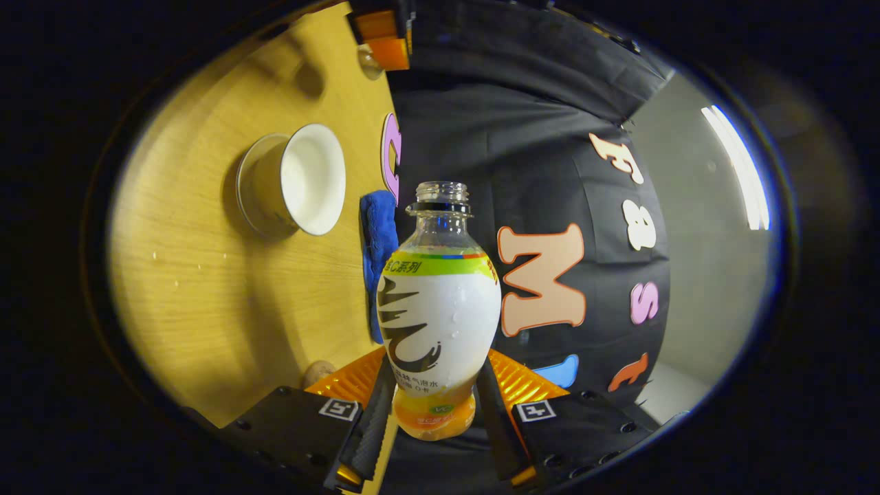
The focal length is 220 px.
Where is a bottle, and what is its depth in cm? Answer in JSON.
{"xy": [438, 294], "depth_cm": 8.0}
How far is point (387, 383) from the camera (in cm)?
8.9
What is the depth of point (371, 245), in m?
0.475
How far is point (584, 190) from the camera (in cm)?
76.6
